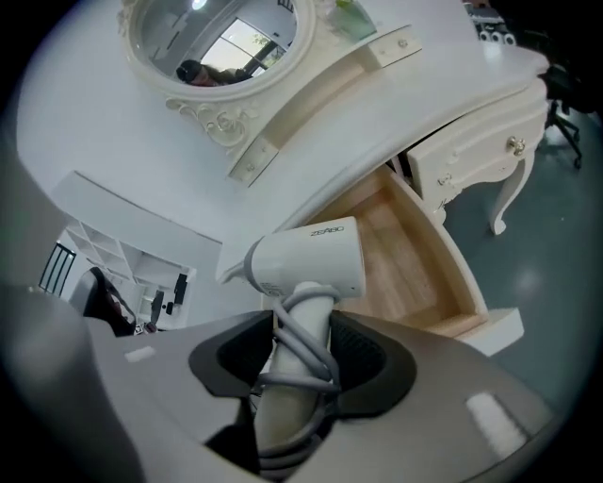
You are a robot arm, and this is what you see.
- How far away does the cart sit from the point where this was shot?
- not in view
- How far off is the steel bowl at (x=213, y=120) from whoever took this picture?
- not in this picture
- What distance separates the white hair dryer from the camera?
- 10.0 cm
